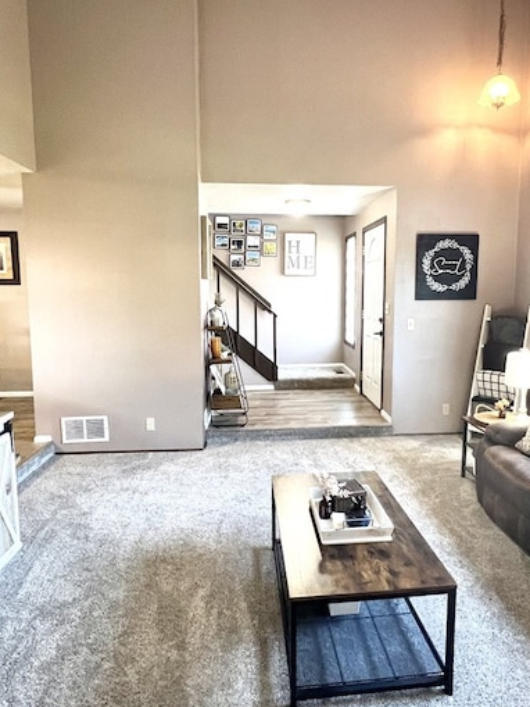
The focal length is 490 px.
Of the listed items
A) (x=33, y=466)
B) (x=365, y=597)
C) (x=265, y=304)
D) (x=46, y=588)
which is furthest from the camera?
(x=265, y=304)

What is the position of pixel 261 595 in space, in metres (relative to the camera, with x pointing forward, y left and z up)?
(2.45, 0.01, -1.18)

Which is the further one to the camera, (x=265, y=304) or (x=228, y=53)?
(x=265, y=304)

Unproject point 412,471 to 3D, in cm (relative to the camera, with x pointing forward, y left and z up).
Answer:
(394, -121, -95)

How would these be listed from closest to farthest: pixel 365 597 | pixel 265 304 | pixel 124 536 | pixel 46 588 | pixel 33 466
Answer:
1. pixel 365 597
2. pixel 46 588
3. pixel 124 536
4. pixel 33 466
5. pixel 265 304

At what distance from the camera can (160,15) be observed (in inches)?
161

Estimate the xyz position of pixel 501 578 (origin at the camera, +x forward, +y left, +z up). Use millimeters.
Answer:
(2532, -1242, -1172)

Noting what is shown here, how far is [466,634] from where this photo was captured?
2147mm

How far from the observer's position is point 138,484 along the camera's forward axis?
3.85m

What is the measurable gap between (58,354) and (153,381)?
0.84m

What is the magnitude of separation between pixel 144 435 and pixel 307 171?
285cm

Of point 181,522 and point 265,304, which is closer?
point 181,522

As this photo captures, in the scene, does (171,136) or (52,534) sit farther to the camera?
(171,136)

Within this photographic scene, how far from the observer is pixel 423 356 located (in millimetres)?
4819

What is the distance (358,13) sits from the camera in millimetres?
4316

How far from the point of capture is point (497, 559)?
8.88 ft

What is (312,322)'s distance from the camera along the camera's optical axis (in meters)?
7.74

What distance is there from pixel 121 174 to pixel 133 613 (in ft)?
11.1

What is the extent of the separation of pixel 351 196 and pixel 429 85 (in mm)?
1221

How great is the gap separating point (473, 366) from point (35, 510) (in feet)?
13.1

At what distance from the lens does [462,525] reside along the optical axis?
307 cm

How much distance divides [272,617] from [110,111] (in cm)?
401

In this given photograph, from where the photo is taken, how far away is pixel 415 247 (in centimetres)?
468
